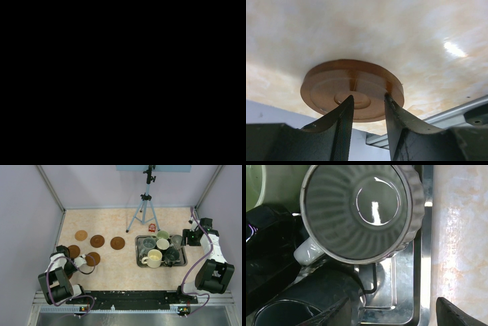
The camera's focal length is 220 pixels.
- Distance of the ribbed grey mug at (x=360, y=203) from the lens?
- 229 mm
- Is it a move to the right to line the TCP up with the dark teal-grey mug at (x=283, y=317)? Return a boolean.
- false
- How much left-right adjustment before the fingers are lined up with the ribbed grey mug at (x=360, y=203)?
- 38 mm left
- Along the line the hand is pointing, how far ahead of the fingertips does the dark teal-grey mug at (x=283, y=317) lie?
- 11 mm
